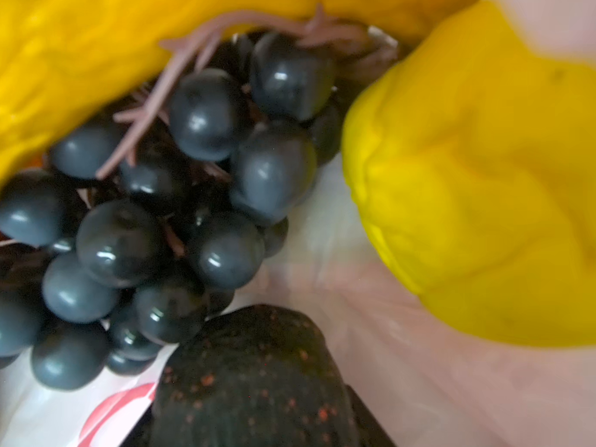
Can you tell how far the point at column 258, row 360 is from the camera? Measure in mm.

About 67 millimetres.

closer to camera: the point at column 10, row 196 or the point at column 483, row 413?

The point at column 10, row 196.

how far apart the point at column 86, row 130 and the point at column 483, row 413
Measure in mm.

About 137 millimetres.

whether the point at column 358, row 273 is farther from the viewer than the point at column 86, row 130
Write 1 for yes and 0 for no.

1

